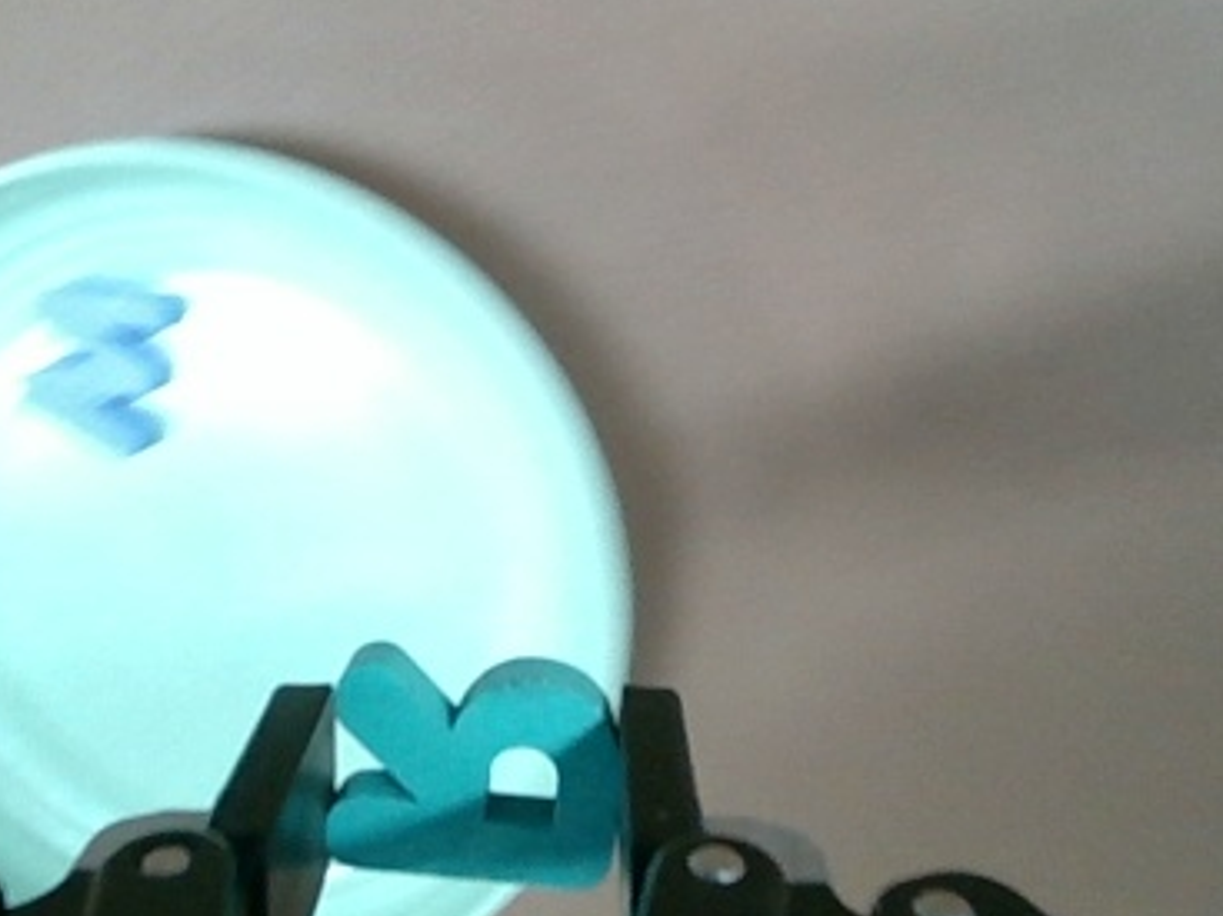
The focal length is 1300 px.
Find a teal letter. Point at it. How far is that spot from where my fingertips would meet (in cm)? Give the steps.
Where the fingertips would meet: pixel (472, 798), depth: about 16.4 cm
Teal letter: pixel (478, 774), depth: about 14.7 cm
Ahead = object depth - fingertip depth = 14.7 - 16.4 = -1.7 cm
Right of the fingertips: about 0.2 cm
Down from the fingertips: about -0.9 cm
Total distance = sqrt(ahead^2 + right^2 + down^2) = sqrt((-1.7)^2 + 0.2^2 + (-0.9)^2) = 1.9 cm
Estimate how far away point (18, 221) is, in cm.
28.4
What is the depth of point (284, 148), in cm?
29.0
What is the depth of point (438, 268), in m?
0.265
